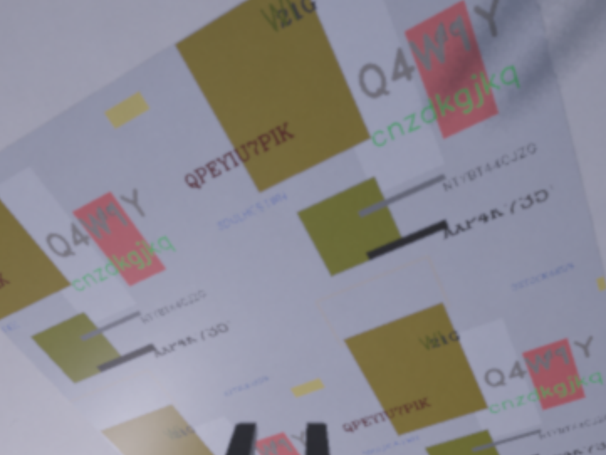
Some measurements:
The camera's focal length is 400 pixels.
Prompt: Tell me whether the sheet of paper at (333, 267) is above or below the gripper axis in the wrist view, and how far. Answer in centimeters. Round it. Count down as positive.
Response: -2

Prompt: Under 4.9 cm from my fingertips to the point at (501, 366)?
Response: No

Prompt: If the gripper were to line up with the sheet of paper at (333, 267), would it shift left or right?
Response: right

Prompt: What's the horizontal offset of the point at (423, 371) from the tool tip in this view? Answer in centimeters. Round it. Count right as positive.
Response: 5

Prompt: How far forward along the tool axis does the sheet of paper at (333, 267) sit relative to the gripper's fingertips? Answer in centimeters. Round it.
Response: 5

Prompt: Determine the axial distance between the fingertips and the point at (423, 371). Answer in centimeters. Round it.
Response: 4

